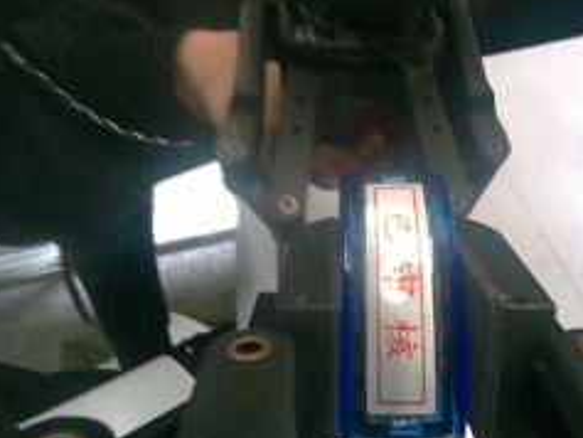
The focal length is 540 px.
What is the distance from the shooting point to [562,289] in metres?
0.294

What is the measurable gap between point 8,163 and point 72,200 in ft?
0.112

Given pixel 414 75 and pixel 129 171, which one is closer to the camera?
pixel 414 75

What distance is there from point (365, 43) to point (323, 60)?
0.045 feet

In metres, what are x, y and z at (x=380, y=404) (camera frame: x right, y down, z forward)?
(0.014, 0.030, 0.084)

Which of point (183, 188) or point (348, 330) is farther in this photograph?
point (183, 188)

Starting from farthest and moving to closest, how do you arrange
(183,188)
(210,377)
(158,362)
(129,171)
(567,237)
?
1. (183,188)
2. (158,362)
3. (567,237)
4. (129,171)
5. (210,377)

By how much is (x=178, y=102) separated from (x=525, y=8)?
3.155ft

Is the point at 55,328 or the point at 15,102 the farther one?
the point at 55,328

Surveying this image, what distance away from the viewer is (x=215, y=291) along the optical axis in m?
1.338

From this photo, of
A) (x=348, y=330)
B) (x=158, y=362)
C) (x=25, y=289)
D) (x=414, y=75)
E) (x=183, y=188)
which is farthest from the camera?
(x=183, y=188)

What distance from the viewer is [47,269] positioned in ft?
5.031

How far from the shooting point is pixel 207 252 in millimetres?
1439

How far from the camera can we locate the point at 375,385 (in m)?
0.085

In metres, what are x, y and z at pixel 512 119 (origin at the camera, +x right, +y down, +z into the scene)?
(0.177, -0.079, 0.412)

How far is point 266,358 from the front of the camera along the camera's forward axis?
0.227 ft

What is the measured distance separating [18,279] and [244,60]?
5.165 feet

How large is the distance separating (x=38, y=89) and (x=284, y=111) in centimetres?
17.2

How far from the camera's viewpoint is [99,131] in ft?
0.895

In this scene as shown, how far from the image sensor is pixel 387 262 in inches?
3.58

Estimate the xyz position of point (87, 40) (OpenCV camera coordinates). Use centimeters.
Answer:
(-9.8, -8.6, 27.0)

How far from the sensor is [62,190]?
292 millimetres

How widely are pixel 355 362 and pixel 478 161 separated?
3.64 inches
